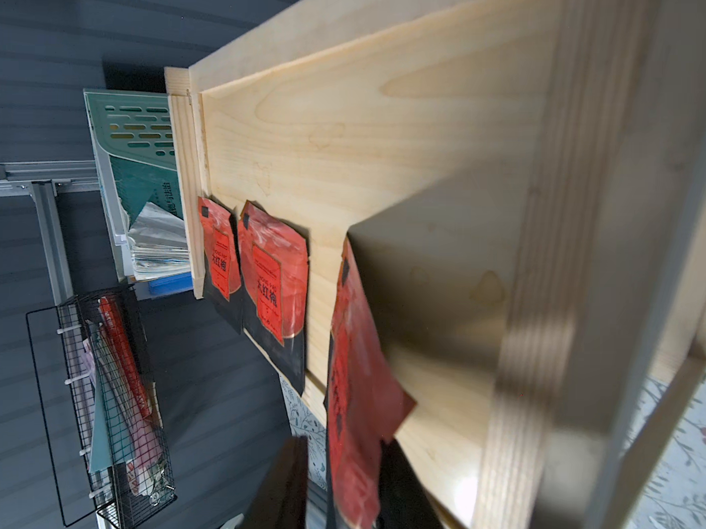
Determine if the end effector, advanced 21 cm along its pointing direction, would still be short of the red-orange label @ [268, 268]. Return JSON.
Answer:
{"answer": false}
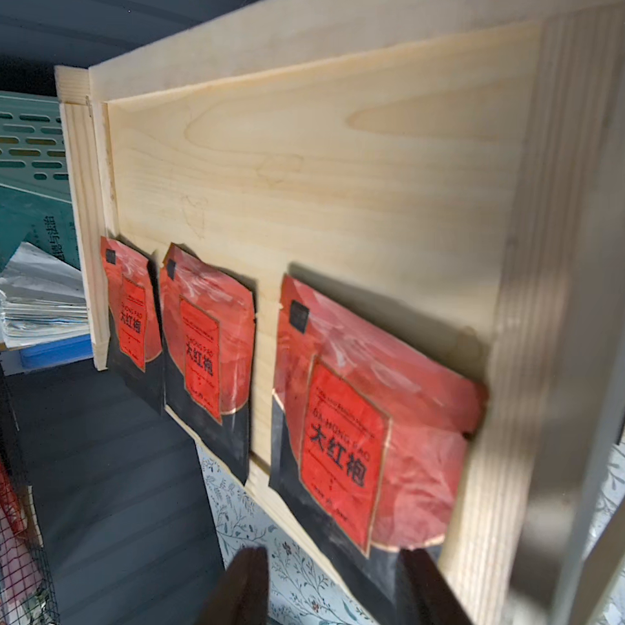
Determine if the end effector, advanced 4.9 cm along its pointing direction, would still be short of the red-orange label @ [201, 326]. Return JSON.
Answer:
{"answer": true}
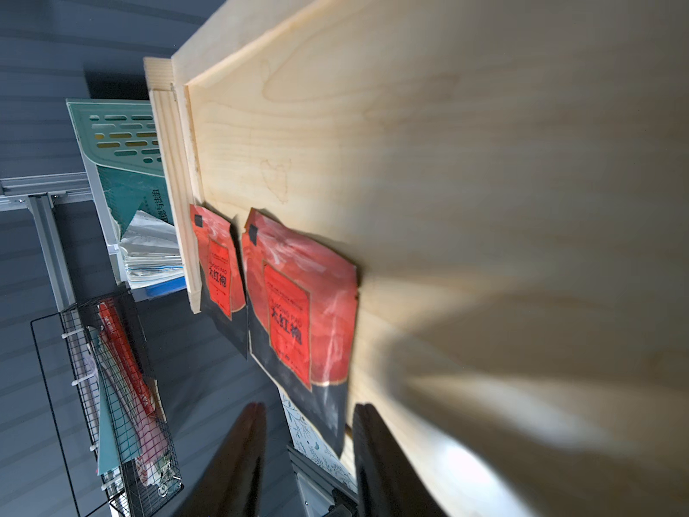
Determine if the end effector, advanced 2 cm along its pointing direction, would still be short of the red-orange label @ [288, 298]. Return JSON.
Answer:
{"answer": true}
